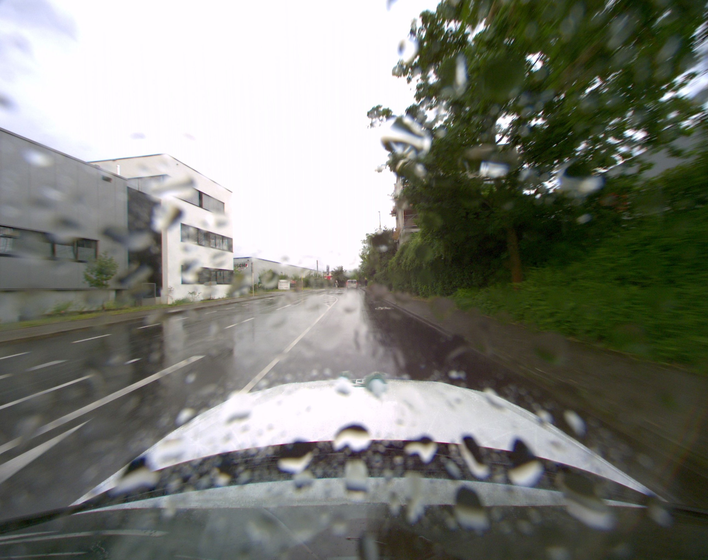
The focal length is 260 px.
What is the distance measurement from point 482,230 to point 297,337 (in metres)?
7.19

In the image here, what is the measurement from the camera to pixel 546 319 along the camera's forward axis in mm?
6257

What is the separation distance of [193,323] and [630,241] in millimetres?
28990

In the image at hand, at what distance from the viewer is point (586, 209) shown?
8.35 m

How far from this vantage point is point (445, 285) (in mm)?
13662

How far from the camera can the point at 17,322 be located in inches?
406

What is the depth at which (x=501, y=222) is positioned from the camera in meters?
7.53

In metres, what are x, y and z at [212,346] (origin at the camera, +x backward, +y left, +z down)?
(-26.99, 14.88, 6.78)

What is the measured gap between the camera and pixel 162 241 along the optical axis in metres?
21.9

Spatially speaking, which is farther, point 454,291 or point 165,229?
point 165,229

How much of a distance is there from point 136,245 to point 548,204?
25257 millimetres

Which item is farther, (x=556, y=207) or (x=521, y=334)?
(x=556, y=207)

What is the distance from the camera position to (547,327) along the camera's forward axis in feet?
20.3

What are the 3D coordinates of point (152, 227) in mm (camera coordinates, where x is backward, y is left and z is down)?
(-21310, 16629, -4007)

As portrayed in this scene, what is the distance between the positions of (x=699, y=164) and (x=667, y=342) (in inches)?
97.5

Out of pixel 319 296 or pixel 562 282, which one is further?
pixel 319 296

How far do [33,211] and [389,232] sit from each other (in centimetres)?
3100

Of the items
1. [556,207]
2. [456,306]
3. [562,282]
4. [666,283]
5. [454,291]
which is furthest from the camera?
[454,291]

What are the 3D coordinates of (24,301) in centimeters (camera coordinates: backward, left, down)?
(-1291, 1632, 109)

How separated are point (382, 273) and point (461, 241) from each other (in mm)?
20511

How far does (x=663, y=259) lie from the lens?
5124 mm

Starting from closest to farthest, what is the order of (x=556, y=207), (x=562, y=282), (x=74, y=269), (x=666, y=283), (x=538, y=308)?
(x=666, y=283)
(x=538, y=308)
(x=562, y=282)
(x=556, y=207)
(x=74, y=269)

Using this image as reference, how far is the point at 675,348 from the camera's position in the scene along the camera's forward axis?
380cm
